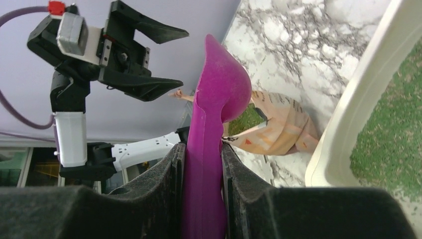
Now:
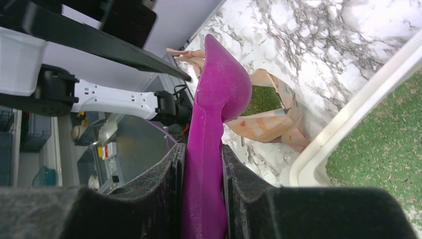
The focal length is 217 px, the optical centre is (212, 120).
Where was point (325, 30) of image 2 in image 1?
[315, 31]
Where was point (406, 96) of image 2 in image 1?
[413, 71]
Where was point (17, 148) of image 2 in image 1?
hidden
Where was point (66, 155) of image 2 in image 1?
hidden
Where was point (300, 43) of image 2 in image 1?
[295, 50]
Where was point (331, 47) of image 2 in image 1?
[324, 45]
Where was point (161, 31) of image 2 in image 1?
[180, 76]
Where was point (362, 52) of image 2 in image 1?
[355, 40]
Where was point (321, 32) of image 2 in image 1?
[312, 34]
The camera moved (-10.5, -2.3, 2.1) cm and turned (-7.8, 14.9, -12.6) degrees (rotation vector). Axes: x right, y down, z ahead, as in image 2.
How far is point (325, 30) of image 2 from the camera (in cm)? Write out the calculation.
Same point in image 1: (315, 31)
Lens distortion: small
With the camera's turn undone = (315, 31) rotated by (7.8, -14.9, 12.6) degrees = (275, 23)
Shift in x = 275 - 325 = -50 px
Pixels from centre = 275 - 212 = 63 px
Depth = (focal length * move right - pixels from centre * move ahead) / shift = (217 * (-10.5) - 63 * 2.1) / (-50) = (-2278.5 - 132.3) / (-50) = -2410.8 / (-50) = 48.2 cm
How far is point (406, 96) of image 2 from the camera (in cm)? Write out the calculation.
Same point in image 1: (413, 71)
Lens distortion: small
With the camera's turn undone = (413, 71) rotated by (7.8, -14.9, 12.6) degrees = (338, 84)
Shift in x = 338 - 406 = -68 px
Pixels from centre = 338 - 212 = 126 px
Depth = (focal length * move right - pixels from centre * move ahead) / shift = (217 * (-10.5) - 126 * 2.1) / (-68) = (-2278.5 - 264.6) / (-68) = -2543.1 / (-68) = 37.4 cm
